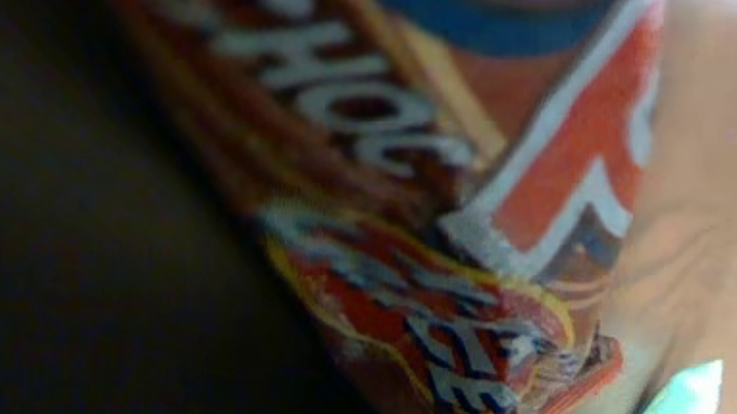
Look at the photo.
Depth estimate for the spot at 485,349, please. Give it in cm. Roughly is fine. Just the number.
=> 8
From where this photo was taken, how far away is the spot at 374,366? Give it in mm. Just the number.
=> 86
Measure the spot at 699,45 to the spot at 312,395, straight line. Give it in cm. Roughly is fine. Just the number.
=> 14
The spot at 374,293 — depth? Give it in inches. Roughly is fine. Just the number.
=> 3
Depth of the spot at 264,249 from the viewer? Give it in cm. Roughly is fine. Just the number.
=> 7
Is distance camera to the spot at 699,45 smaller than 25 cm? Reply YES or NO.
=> YES
